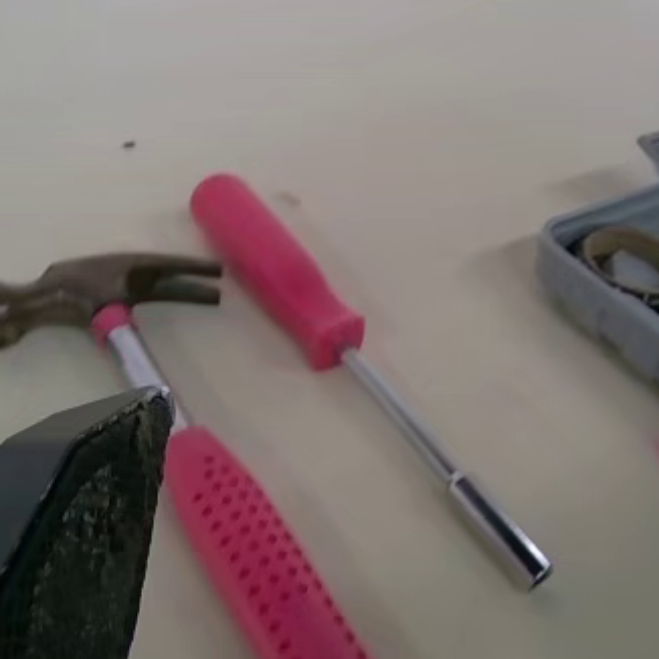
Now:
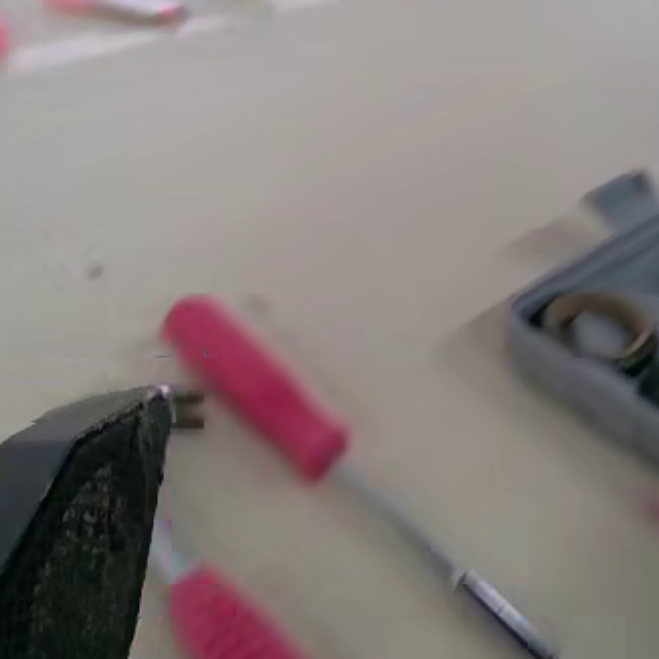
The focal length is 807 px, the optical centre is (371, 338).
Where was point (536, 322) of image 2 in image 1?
[572, 251]
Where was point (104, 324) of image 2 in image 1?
[129, 191]
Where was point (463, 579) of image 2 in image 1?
[462, 481]
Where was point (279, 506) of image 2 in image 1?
[283, 385]
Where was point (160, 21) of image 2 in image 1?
out of view
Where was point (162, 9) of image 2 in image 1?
out of view
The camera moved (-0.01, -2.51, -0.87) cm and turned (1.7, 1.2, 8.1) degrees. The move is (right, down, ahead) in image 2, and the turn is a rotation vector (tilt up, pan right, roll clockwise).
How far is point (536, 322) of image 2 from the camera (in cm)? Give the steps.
In image 1: (572, 251)
Lens distortion: small
Corrected for the turn = (572, 251) rotated by (-1.7, -1.2, -8.1) degrees = (541, 249)
Disparity in y = 249 - 322 = -73 px
Pixels from centre = 249 - 338 = -89 px
Depth = (focal length * move down - pixels from centre * move ahead) / disparity = (807 * (-2.51) - (-89) * (-0.87)) / (-73) = (-2025.57 - 77.43) / (-73) = -2103 / (-73) = 28.8 cm
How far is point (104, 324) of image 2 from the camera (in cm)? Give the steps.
In image 1: (129, 191)
Lens distortion: small
Corrected for the turn = (129, 191) rotated by (-1.7, -1.2, -8.1) degrees = (95, 251)
Disparity in y = 251 - 324 = -73 px
Pixels from centre = 251 - 338 = -87 px
Depth = (focal length * move down - pixels from centre * move ahead) / disparity = (807 * (-2.51) - (-87) * (-0.87)) / (-73) = (-2025.57 - 75.69) / (-73) = -2101.26 / (-73) = 28.8 cm
